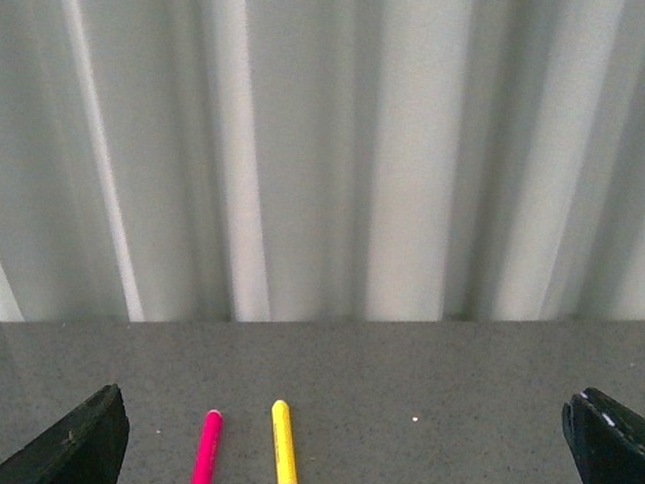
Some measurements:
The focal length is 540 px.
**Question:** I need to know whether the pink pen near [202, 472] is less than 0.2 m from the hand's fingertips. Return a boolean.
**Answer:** False

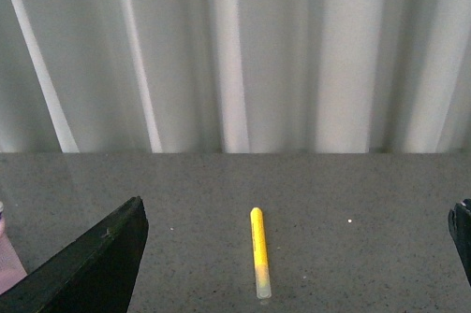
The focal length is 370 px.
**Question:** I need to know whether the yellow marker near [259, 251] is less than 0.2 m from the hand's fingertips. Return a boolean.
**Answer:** False

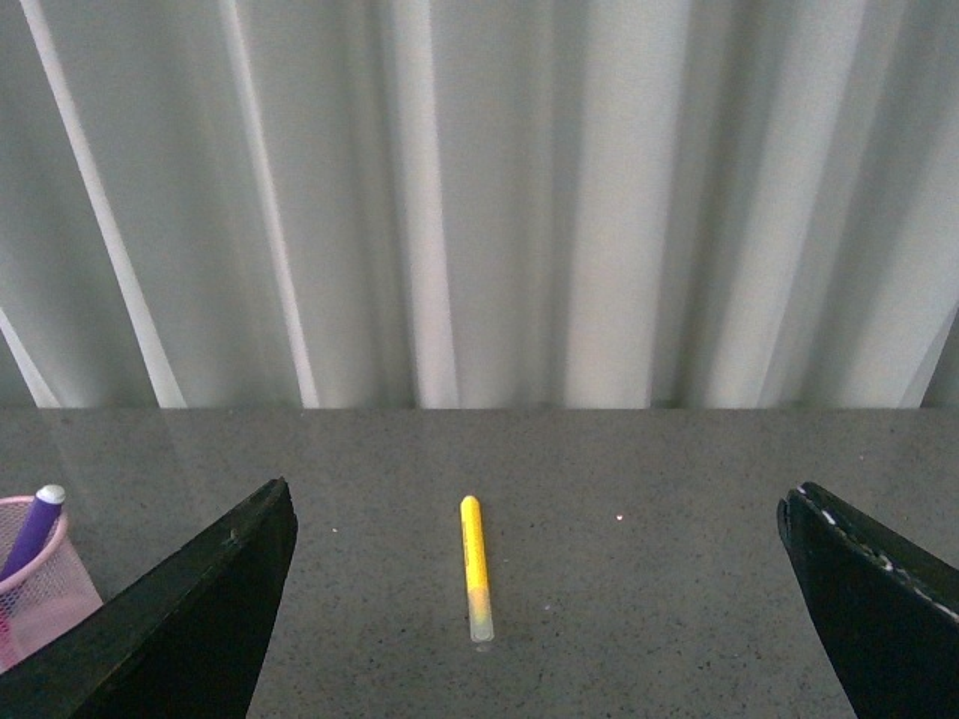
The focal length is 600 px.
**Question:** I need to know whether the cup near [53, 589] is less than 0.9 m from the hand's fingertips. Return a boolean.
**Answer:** True

